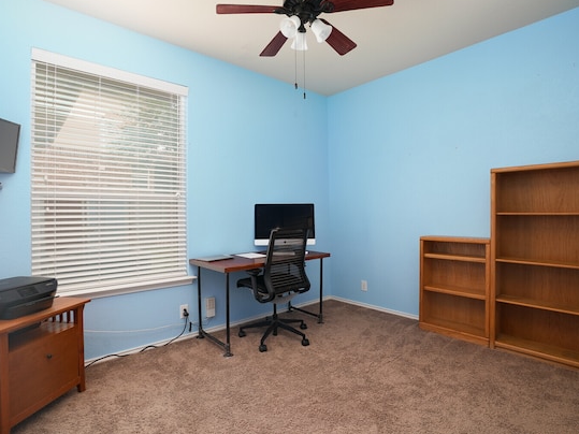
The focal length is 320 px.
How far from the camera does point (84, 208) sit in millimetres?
2505

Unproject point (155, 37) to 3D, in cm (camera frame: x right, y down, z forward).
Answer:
(-120, -161, 282)

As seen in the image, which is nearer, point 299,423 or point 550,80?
point 299,423

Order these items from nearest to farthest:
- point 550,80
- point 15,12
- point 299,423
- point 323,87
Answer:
point 299,423 < point 15,12 < point 550,80 < point 323,87

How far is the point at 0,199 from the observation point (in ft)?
7.00

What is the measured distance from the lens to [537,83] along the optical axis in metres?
2.75

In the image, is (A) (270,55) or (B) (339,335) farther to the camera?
(B) (339,335)

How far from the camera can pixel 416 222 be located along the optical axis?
3.57m

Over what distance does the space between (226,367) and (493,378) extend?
6.36 ft

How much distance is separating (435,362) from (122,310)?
2570mm

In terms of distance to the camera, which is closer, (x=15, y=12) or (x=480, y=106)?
(x=15, y=12)

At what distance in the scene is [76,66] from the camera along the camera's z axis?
95.1 inches

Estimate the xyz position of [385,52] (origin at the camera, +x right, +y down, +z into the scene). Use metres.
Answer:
(0.95, -1.64, 3.19)

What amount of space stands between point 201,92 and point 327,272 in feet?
8.99

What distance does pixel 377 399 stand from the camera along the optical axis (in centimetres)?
208

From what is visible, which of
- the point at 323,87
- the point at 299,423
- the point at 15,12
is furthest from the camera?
the point at 323,87

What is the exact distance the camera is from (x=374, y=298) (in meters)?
3.95

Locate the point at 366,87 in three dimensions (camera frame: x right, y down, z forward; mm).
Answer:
(957, -1611, 3990)

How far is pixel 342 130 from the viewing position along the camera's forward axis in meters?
4.28

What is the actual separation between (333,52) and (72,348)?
3.27 meters

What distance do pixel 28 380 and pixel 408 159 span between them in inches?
145

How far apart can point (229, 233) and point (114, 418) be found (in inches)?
73.2

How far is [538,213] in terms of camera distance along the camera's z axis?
2.55 meters
